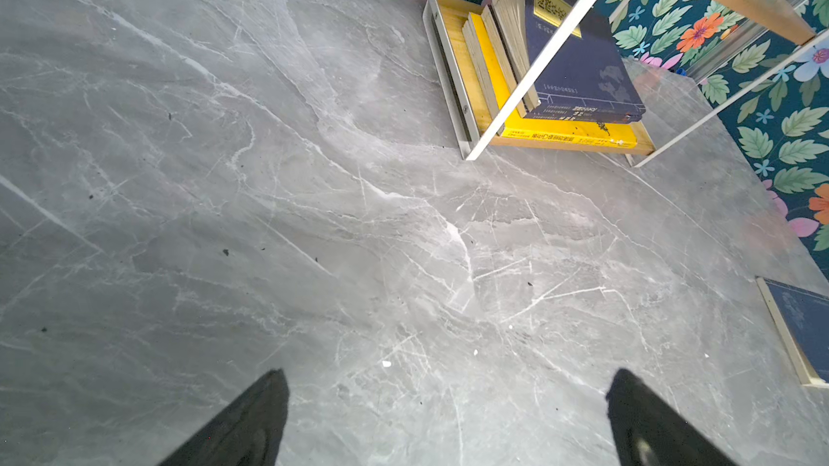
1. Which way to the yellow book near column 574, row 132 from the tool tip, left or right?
Right.
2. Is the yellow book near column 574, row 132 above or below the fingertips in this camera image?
Above.
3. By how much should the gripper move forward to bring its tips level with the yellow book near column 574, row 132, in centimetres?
28.9 centimetres.
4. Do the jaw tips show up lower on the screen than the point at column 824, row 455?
No.
